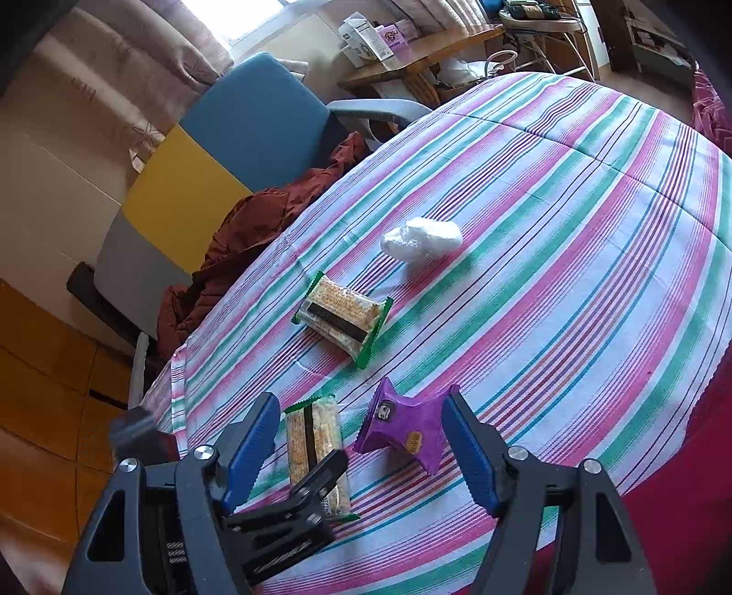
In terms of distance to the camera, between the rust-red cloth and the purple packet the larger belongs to the rust-red cloth.
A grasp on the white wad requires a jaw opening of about 39 mm.
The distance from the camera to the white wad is 218 mm.
